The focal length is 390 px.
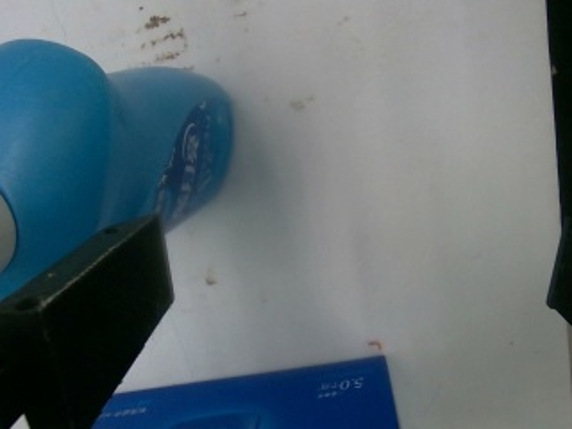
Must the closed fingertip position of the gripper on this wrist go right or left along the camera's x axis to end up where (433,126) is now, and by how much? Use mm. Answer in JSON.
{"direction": "right", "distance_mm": 78}

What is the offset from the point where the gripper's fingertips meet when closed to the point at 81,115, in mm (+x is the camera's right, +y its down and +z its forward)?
(-82, -38, 11)

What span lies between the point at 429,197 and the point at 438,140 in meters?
0.04

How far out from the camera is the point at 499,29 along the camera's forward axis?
228mm

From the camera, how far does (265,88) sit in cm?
25.6

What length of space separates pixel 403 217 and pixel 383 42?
0.12 meters

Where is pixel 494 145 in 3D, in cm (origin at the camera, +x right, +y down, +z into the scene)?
(13.9, -4.6, 24.7)

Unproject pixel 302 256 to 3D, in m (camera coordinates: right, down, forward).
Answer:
(0.013, 0.031, 0.285)

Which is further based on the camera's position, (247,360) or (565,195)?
(565,195)

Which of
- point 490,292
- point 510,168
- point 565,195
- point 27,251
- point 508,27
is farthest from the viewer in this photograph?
point 565,195

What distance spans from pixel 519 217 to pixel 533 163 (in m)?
0.04

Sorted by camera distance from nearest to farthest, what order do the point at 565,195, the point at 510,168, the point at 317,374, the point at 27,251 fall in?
the point at 27,251 < the point at 510,168 < the point at 317,374 < the point at 565,195

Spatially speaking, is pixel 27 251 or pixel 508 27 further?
pixel 508 27

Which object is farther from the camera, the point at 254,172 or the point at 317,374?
the point at 317,374

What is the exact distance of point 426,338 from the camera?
11.48 inches

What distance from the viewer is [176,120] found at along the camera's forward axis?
184 millimetres

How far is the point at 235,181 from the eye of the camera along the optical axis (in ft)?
0.91

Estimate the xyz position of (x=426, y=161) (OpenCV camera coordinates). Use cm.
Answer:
(9.5, -3.6, 25.5)

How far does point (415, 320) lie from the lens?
0.29 metres

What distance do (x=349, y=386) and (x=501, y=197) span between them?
171 mm

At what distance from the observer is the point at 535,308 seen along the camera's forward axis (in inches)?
10.80

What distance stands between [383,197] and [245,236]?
0.10m

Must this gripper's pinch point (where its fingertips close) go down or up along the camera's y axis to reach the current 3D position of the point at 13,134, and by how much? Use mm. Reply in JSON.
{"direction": "up", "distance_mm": 30}

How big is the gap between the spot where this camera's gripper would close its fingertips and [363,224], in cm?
16.4

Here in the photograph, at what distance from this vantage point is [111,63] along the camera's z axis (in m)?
0.27

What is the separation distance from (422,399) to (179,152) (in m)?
0.27

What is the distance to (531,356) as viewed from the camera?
0.28 meters
